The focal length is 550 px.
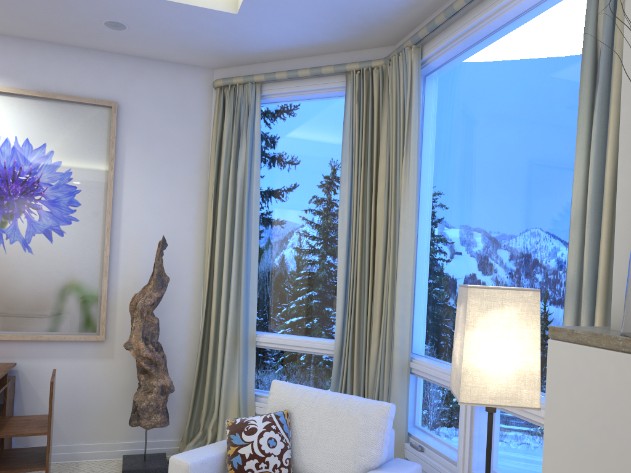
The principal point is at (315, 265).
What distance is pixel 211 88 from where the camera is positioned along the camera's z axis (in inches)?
140

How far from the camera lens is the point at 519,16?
7.06ft

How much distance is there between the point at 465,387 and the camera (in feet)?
4.78

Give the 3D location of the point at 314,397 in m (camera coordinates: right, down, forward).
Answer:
(0.00, 0.57, 2.36)

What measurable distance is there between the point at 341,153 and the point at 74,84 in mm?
1662

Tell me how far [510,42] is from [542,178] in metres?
0.62

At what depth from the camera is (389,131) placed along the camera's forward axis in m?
2.91

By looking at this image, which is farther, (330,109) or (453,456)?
(330,109)

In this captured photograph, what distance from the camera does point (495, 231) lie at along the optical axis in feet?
7.31

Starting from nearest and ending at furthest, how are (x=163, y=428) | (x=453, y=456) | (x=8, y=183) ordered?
1. (x=453, y=456)
2. (x=8, y=183)
3. (x=163, y=428)

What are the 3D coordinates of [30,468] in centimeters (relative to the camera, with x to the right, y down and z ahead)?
(-140, 99, 267)

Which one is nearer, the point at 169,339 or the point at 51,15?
the point at 51,15

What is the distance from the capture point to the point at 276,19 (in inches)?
110

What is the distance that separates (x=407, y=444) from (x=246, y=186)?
174cm

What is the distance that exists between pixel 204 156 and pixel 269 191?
0.51 meters

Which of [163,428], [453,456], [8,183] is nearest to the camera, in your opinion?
[453,456]

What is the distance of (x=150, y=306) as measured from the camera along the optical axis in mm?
3202

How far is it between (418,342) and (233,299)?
3.88 feet

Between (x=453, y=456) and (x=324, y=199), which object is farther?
(x=324, y=199)

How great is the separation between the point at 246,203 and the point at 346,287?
2.67 feet

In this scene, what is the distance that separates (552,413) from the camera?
1115 mm

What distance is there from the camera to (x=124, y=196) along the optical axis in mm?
3380

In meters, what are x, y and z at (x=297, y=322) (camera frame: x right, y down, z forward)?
(-0.11, 0.34, 3.32)
